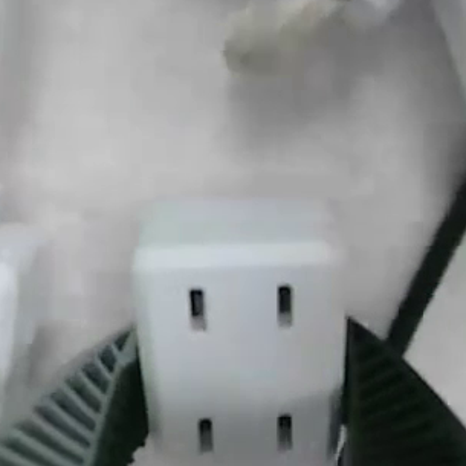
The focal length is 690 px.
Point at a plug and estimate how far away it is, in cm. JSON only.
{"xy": [239, 301], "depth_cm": 10.0}
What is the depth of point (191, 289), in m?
0.099
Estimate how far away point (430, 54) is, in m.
0.113
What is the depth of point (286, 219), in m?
0.107
